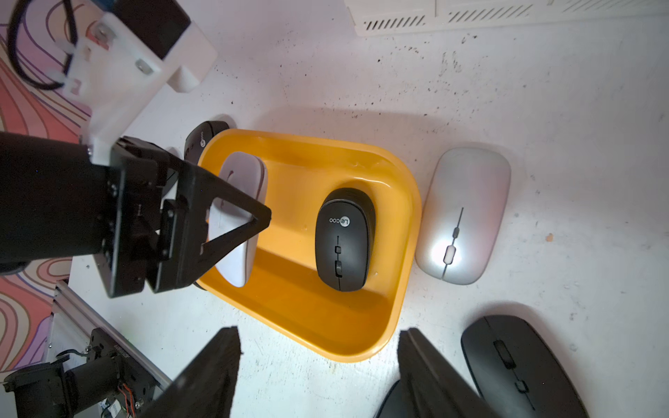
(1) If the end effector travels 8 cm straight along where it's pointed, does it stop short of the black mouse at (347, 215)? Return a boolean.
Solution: True
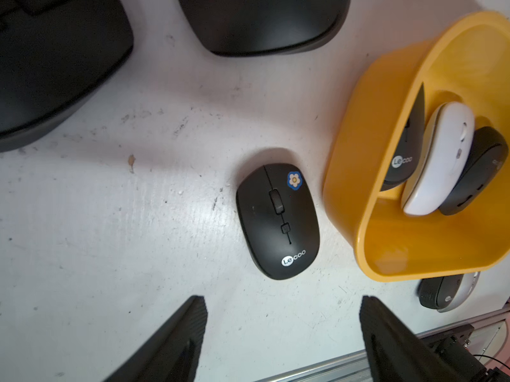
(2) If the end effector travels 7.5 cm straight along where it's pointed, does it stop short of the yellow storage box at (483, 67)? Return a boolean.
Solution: True
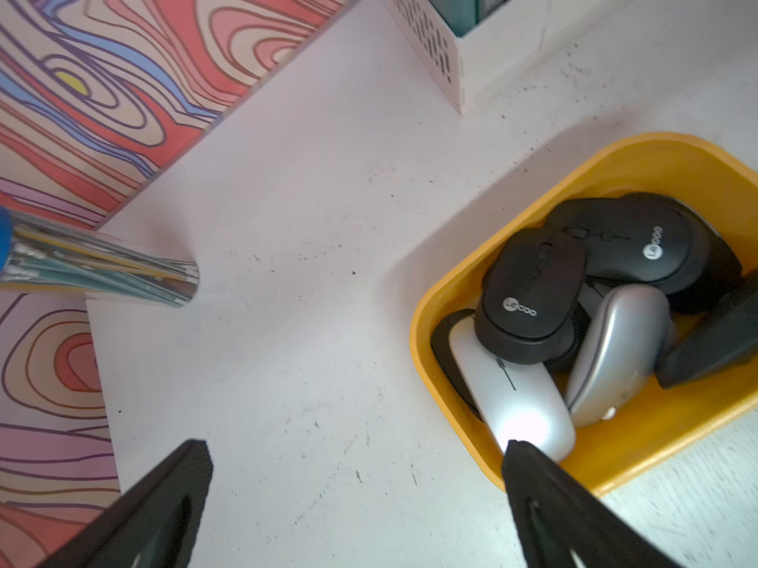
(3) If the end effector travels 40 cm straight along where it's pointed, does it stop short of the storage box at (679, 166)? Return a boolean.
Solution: False
